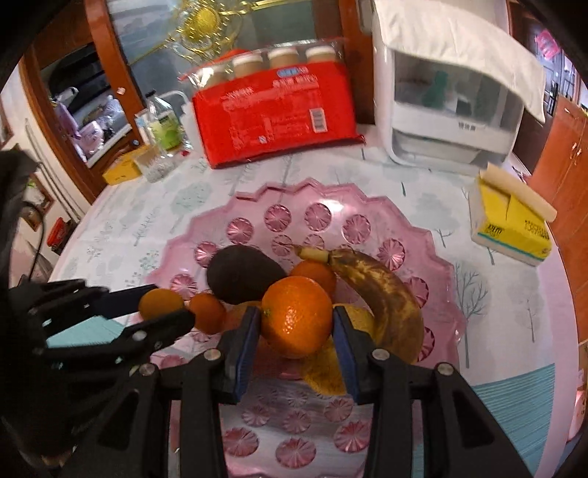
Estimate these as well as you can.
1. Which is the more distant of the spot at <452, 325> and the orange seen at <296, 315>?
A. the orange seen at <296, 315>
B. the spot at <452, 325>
B
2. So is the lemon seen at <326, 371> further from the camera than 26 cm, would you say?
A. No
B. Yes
A
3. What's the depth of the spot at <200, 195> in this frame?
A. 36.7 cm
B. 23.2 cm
A
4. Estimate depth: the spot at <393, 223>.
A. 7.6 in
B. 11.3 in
A
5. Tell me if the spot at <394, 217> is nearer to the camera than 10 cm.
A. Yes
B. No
B
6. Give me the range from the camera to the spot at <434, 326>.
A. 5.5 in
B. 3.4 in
A
